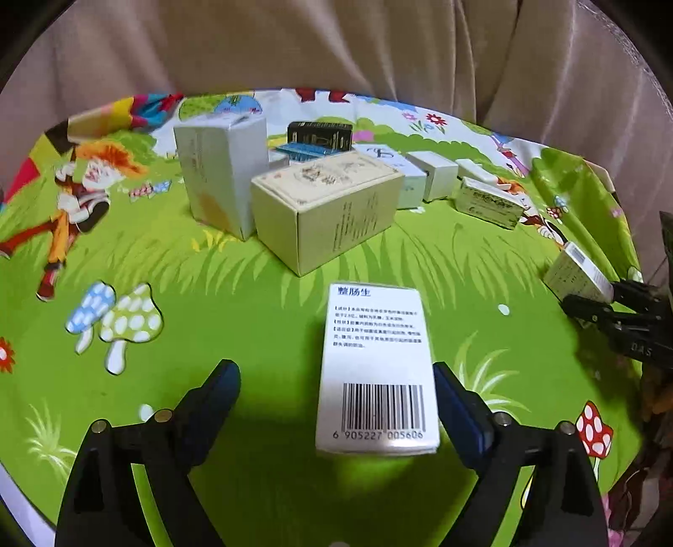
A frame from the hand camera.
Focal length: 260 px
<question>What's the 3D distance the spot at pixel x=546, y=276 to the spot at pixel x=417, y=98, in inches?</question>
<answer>~17.4 inches</answer>
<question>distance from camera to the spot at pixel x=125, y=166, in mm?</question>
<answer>~254 millimetres</answer>
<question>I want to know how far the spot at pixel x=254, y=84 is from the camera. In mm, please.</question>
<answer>~371 millimetres</answer>
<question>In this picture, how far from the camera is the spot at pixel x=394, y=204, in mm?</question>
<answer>~187 millimetres</answer>
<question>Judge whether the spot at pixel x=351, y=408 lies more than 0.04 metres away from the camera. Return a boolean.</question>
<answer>true</answer>
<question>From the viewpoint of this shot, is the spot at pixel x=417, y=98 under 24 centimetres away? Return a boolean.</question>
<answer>false</answer>
